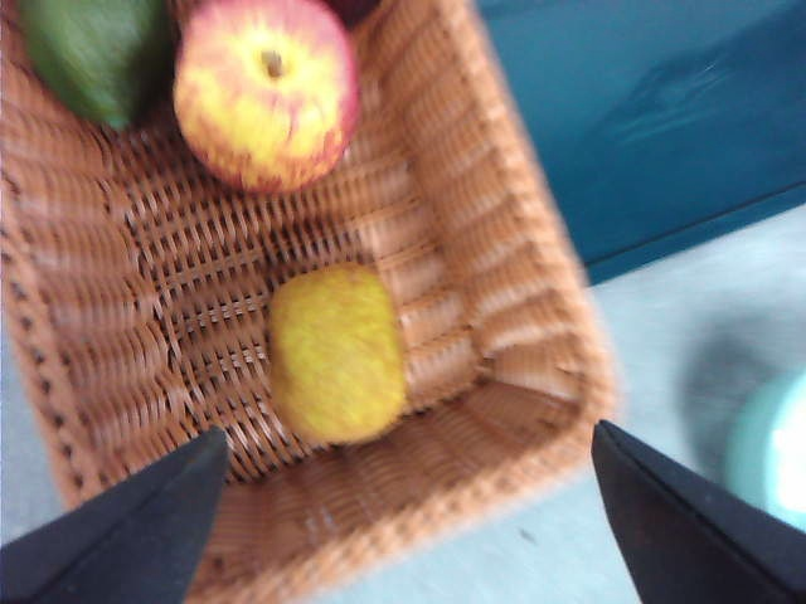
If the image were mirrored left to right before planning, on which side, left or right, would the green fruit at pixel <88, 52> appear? Right.
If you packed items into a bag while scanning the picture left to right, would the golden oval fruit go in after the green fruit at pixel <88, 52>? Yes.
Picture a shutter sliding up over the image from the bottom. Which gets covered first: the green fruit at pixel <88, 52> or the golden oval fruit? The golden oval fruit.
